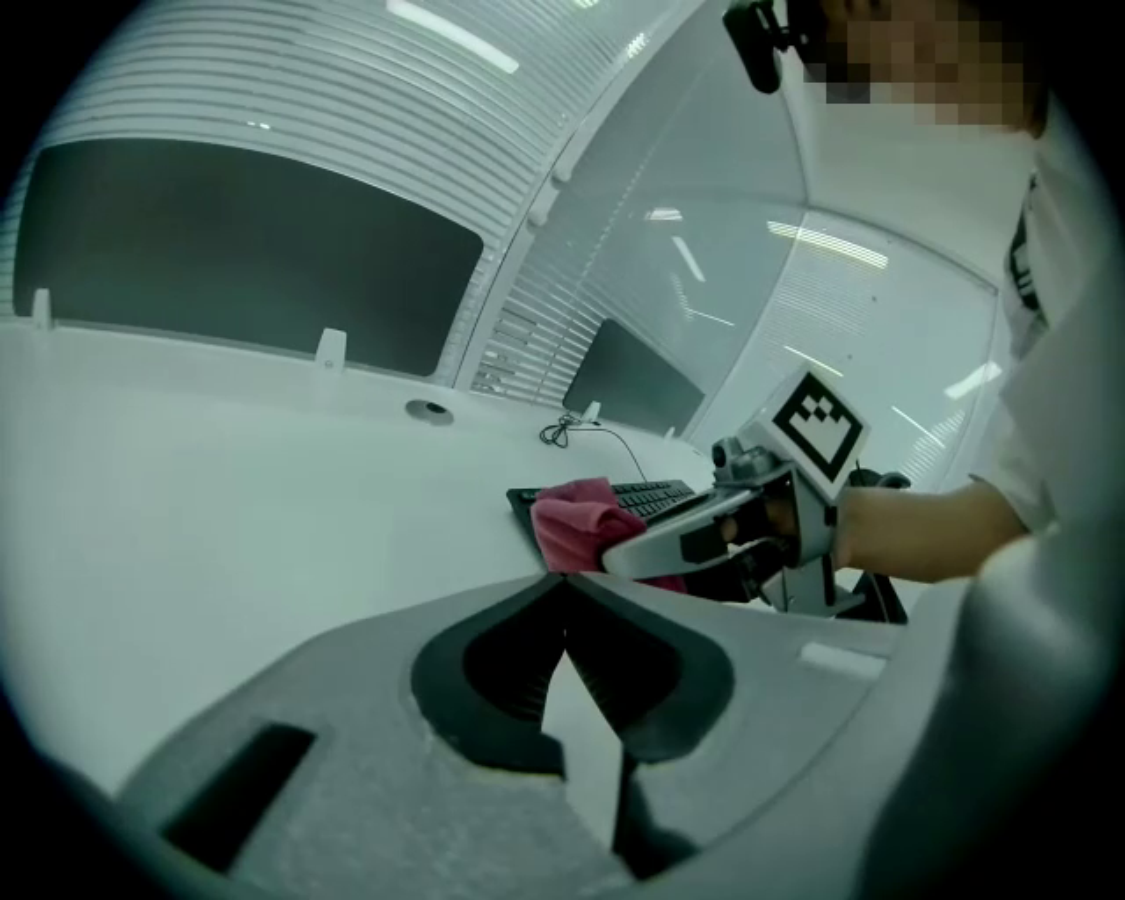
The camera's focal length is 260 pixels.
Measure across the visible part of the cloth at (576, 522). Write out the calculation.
Physical size ≈ 5.8 cm
Edge pixels: (547, 489), (602, 553)
Size in pixels = √((602 − 547)² + (553 − 489)²) = 84 px
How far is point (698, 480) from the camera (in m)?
0.714
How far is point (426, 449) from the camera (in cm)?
27.2
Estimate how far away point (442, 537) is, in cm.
18.8
